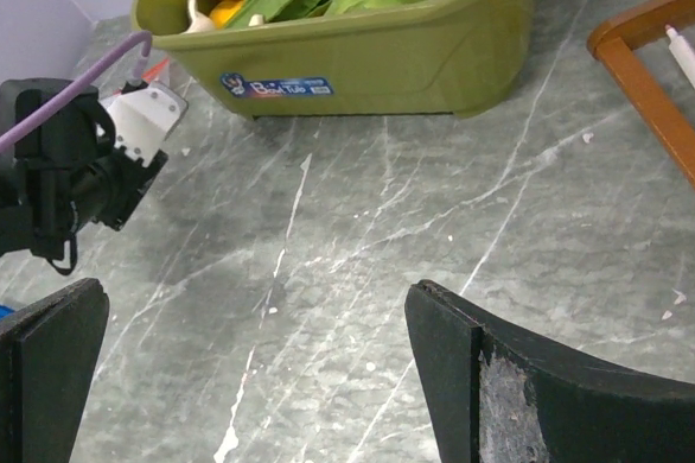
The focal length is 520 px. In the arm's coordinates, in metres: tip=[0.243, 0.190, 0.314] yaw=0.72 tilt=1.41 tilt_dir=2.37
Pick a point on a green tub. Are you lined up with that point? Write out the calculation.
Green tub: at (426, 57)
Where the gripper would land if it went straight down: (448, 432)
Offset right in the image ~ 0.045 m, after correcting for the viewing angle (in raw pixels, the point is left of the landing spot)
Offset up in the image ~ 0.262 m
Image right, in the arm's axes = (cos(yaw), sin(yaw)) = (cos(0.72), sin(0.72)) = (0.752, 0.659)
Image up, in the arm's axes = (-sin(yaw), cos(yaw)) = (-0.659, 0.752)
Move = offset right * image right + offset up * image up = 0.045 * (0.752, 0.659) + 0.262 * (-0.659, 0.752) = (-0.139, 0.227) m
Goal = tip + move = (0.243, 0.190) + (-0.139, 0.227) = (0.104, 0.417) m
Length of the move = sqrt((-0.139)**2 + 0.227**2) = 0.266 m
Lined up (within 0.02 m)? 0.266 >= 0.02, so no
